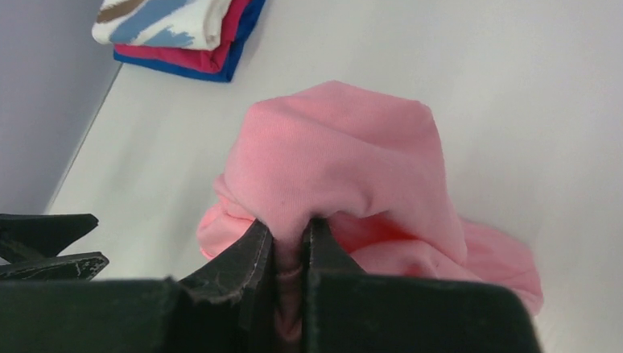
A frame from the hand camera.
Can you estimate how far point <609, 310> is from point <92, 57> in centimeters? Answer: 81.5
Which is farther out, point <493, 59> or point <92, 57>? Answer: point <92, 57>
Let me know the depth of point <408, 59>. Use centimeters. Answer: 41.5
